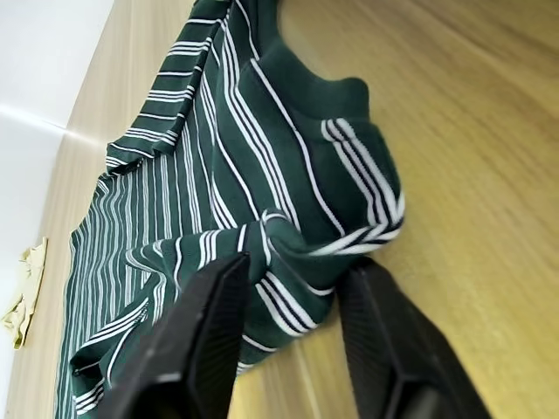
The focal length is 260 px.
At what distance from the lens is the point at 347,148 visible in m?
0.089

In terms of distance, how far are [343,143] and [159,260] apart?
13.9cm

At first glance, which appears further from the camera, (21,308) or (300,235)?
(21,308)

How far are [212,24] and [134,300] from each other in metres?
0.218

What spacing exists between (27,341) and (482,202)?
2.308ft

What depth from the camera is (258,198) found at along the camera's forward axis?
11.8 cm

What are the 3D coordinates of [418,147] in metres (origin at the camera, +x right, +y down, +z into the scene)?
(0.049, -0.029, 0.097)

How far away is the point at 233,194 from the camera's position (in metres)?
0.132

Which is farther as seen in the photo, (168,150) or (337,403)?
(168,150)

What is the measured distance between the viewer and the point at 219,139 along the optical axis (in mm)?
140

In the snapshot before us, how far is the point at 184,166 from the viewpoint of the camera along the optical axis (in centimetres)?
19.5

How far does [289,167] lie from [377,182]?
36 millimetres

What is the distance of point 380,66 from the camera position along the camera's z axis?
4.51 inches

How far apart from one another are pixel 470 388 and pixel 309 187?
7.0 cm

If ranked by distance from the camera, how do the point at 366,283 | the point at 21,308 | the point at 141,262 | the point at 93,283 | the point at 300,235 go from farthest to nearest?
1. the point at 21,308
2. the point at 93,283
3. the point at 141,262
4. the point at 300,235
5. the point at 366,283

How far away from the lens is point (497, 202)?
0.079 m

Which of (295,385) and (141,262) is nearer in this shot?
(295,385)

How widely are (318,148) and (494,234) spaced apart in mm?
61

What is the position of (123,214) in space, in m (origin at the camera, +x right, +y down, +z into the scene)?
(-0.158, -0.014, 0.261)

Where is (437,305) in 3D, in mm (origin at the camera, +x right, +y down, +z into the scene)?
(48, 24, 84)

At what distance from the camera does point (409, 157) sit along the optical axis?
0.322ft

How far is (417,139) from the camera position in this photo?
0.321ft

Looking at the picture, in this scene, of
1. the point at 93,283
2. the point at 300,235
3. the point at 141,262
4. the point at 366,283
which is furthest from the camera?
the point at 93,283
